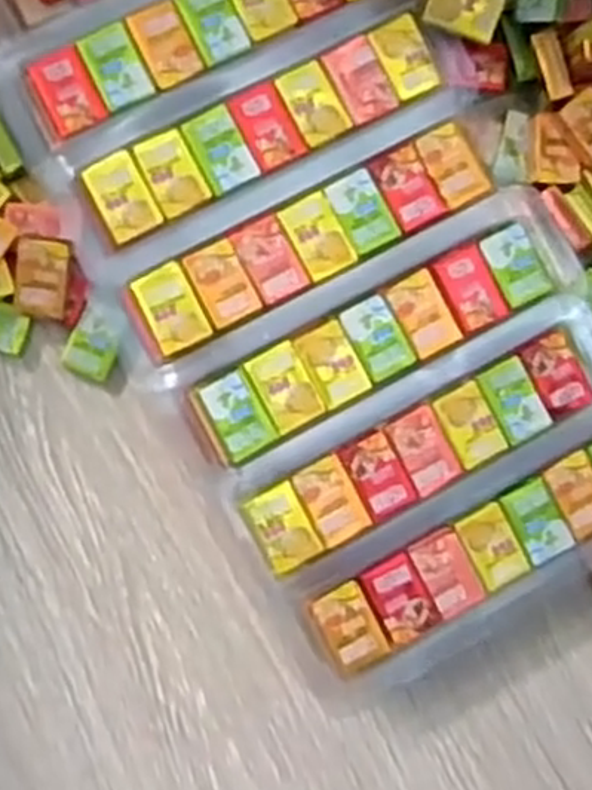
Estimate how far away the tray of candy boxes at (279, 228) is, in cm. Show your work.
Endpoints: (127, 325), (471, 124)
Real span ≈ 13.4 cm
Span in pixels = √((471 - 127)² + (325 - 124)²) = 398 px
Focal length ≈ 1040 px
Depth = focal length × real span / span in pixels = 1040 × 13.4 / 398 = 35.0 cm
